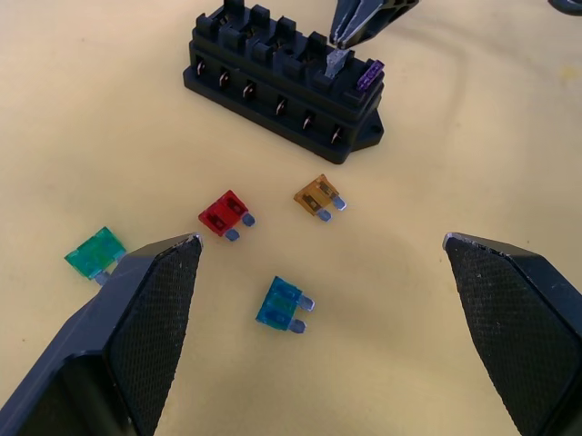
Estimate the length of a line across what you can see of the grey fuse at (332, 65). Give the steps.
Real size ≈ 1.4 cm
Edges: (327, 76), (340, 49)
Size in pixels = √((340 − 327)² + (76 − 49)²) = 30 px
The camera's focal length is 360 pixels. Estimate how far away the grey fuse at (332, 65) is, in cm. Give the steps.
Distance from the camera = focal length × real size / size in pixels = 360 × 1.4 / 30 = 16.8 cm
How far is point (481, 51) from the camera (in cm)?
23.0
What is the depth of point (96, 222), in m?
0.146
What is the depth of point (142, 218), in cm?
14.9
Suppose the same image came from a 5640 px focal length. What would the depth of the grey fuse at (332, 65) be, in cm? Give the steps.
Distance from the camera = focal length × real size / size in pixels = 5640 × 1.4 / 30 = 263.2 cm
